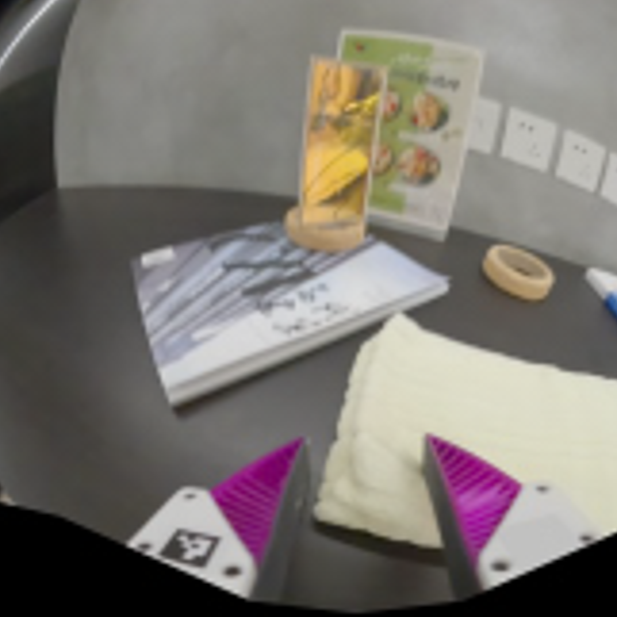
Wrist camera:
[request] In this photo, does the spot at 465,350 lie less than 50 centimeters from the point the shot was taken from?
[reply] yep
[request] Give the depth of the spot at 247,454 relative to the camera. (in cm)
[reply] 19.5
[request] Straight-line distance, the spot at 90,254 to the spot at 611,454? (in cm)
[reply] 62.2
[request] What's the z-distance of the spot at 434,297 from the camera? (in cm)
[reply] 34.8
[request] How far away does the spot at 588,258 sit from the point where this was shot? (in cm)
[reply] 45.2
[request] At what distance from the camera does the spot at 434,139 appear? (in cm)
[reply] 41.3
